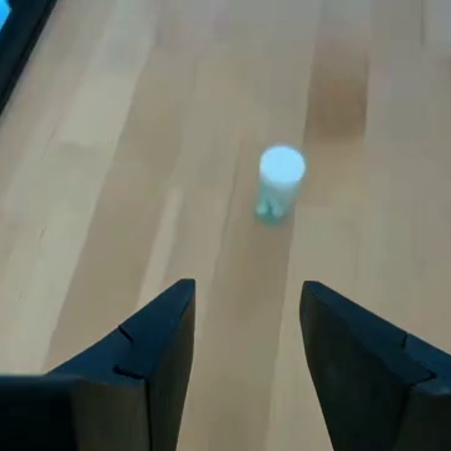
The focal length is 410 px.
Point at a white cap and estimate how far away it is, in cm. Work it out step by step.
Pixel: (282, 167)
Edge pixels: (259, 166), (305, 166)
Size in the image = 305 − 259 = 46 px
Physical size ≈ 2.6 cm
Depth = focal length × physical size / size in the image = 410 × 2.6 / 46 = 23.2 cm
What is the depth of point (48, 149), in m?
0.312
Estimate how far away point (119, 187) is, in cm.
30.0
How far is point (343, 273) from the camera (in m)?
0.277
